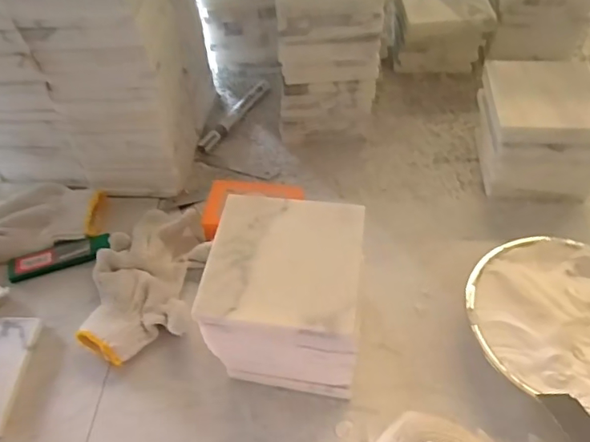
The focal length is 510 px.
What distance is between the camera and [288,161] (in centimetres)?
59.1

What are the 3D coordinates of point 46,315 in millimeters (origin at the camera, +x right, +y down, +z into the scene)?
(-228, 87, 465)

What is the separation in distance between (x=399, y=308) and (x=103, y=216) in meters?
0.315

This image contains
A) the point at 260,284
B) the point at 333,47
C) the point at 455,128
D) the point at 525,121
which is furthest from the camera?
the point at 455,128

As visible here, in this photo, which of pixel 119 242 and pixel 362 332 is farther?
pixel 119 242

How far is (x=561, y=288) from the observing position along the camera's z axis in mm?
417

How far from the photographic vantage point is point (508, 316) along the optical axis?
0.397 metres

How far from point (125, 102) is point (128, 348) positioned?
0.225 meters

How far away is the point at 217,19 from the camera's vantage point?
0.639m

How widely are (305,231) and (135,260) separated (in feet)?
0.670

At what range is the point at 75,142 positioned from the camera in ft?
1.693

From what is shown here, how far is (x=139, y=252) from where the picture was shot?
19.02 inches

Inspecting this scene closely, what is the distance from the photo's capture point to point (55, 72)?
455mm

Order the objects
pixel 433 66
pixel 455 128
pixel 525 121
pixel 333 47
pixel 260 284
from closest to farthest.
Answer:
pixel 260 284
pixel 525 121
pixel 333 47
pixel 455 128
pixel 433 66

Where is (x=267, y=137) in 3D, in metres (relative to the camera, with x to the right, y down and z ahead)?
(-0.034, -0.103, 0.623)

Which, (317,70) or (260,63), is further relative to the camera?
(260,63)

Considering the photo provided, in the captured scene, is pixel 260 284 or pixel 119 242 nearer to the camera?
pixel 260 284

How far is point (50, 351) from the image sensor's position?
1.455ft

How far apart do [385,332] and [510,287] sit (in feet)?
0.358

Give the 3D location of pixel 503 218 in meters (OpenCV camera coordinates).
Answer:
(0.213, -0.003, 0.521)

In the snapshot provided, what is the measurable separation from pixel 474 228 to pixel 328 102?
206 mm

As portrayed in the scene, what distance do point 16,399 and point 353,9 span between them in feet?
1.485

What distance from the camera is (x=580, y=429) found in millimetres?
288
